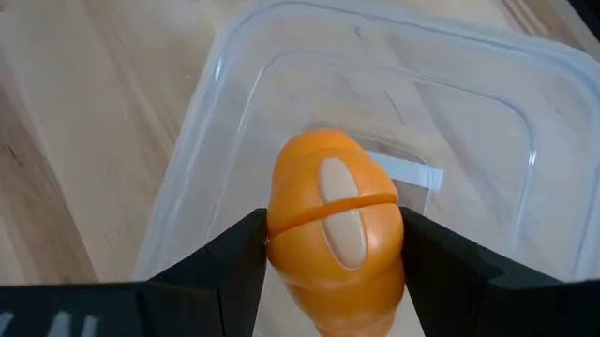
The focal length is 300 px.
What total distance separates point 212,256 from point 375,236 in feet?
0.133

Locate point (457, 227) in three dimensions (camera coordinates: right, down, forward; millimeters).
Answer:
(82, 31, 164)

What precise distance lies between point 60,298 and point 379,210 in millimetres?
68

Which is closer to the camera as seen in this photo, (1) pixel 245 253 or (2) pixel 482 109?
(1) pixel 245 253

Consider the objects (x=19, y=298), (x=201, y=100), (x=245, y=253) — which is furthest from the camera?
(x=201, y=100)

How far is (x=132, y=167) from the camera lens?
186 mm

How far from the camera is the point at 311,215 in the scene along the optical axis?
0.081 meters

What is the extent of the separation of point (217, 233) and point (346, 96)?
109 millimetres

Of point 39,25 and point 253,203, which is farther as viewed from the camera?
point 39,25

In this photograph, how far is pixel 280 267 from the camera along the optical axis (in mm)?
87

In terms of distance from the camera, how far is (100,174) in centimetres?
18.8

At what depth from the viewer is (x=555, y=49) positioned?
168mm

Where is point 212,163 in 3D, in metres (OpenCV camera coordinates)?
(-0.056, -0.004, 0.181)

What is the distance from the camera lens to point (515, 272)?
61 mm

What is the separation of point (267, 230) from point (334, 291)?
29 millimetres

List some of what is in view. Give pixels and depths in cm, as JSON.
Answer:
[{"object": "orange toy pumpkin", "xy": [335, 225], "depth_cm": 7.9}]

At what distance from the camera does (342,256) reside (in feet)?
0.255

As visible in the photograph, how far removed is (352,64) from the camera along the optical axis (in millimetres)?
179
